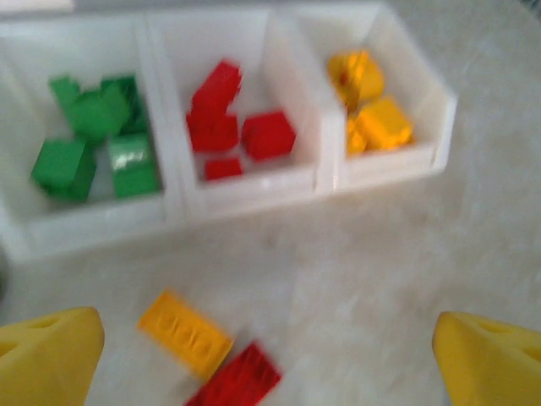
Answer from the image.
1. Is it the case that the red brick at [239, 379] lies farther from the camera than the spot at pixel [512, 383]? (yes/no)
Yes.
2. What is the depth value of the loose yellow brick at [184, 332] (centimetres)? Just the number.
23.4
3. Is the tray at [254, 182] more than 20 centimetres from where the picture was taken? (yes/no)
Yes.
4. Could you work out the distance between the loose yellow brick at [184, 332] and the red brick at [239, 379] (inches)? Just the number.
2.0
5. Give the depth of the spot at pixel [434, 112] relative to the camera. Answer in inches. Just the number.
11.8
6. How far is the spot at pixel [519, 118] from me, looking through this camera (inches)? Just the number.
15.9
